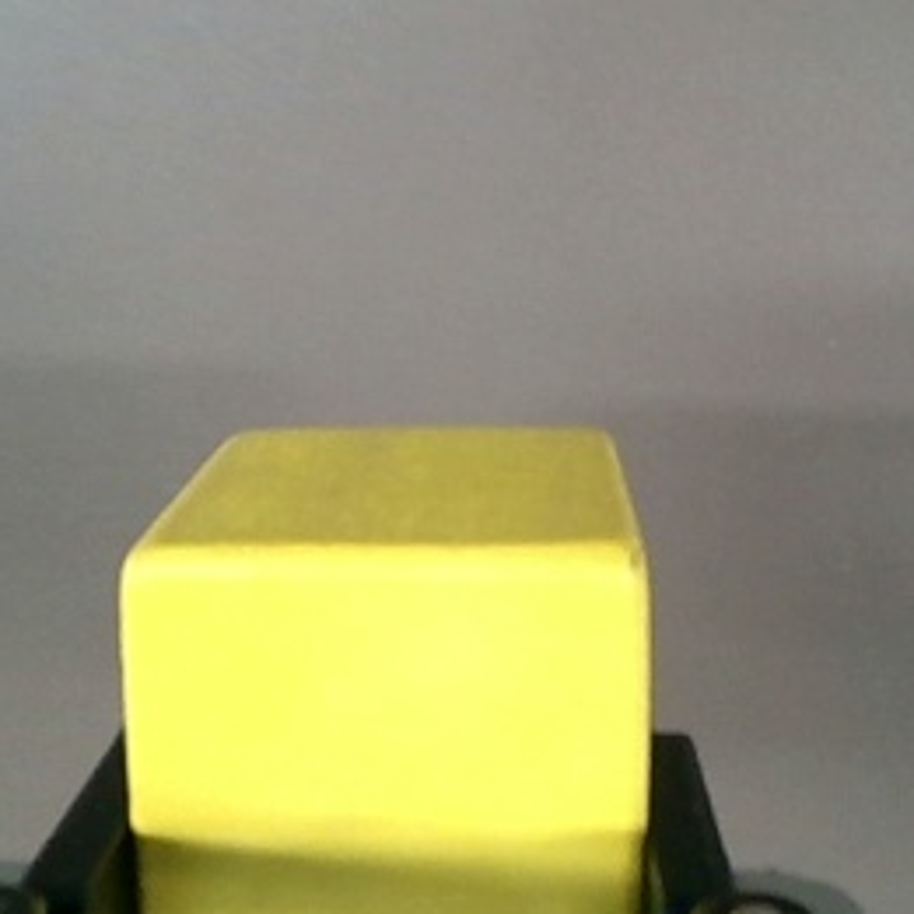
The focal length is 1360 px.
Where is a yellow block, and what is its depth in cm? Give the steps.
Location: (379, 625)
Edge pixels: (127, 726), (649, 726)
Apparent span = 649 - 127 = 522 px
Actual span ≈ 5.0 cm
Depth = focal length × actual span / apparent span = 1360 × 5.0 / 522 = 13.0 cm
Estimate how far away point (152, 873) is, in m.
0.131
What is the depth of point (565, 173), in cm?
29.6
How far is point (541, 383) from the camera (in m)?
0.304
